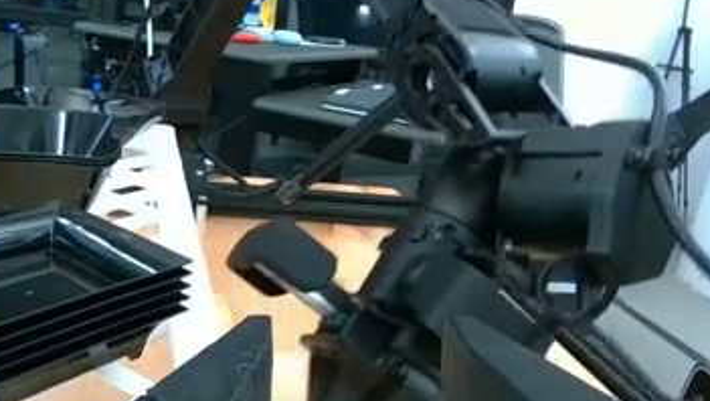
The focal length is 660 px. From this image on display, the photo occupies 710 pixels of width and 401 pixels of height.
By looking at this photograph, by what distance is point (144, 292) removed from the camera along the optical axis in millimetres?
173

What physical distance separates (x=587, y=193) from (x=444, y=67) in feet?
0.316

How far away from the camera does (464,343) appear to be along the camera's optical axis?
9.6cm

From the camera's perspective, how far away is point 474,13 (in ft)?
1.197

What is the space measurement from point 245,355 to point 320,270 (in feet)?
0.735

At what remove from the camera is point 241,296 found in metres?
0.549

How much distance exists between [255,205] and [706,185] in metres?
2.739

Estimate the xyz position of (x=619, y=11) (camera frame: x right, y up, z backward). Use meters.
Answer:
(1.328, 0.951, -3.459)

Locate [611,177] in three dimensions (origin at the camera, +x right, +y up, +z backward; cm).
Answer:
(10.8, 0.9, -28.7)

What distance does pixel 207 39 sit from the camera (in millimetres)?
589

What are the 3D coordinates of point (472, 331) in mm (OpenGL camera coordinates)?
(17, -20, -100)

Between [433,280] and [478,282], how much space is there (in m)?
0.020

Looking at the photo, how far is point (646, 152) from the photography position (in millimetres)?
282

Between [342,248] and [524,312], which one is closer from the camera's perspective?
[524,312]

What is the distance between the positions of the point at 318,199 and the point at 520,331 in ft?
1.769

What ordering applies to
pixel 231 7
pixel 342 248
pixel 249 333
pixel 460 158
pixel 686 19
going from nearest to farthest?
pixel 249 333, pixel 460 158, pixel 231 7, pixel 342 248, pixel 686 19

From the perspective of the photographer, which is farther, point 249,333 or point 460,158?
point 460,158

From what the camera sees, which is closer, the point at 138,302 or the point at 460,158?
the point at 138,302

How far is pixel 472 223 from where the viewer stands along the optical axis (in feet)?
1.056

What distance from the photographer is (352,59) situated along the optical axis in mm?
1528

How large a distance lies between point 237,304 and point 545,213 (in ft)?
1.002

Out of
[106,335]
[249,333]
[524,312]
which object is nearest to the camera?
[249,333]

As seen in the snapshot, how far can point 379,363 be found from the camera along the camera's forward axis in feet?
0.988
